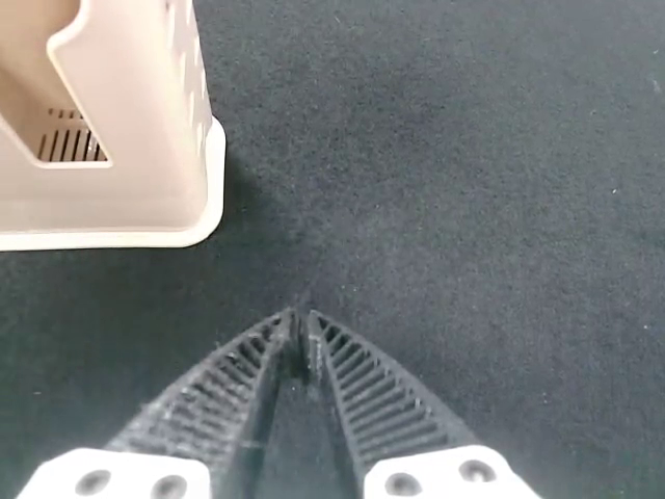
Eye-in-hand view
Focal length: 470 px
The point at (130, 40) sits 110 mm from the camera.
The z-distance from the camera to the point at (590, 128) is 237 mm.
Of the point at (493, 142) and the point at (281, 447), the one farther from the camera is the point at (493, 142).
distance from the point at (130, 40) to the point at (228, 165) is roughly 105 mm
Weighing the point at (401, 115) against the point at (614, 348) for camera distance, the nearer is the point at (614, 348).
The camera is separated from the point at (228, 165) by 214 mm.
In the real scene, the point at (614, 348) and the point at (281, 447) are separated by 139 mm, point to point.
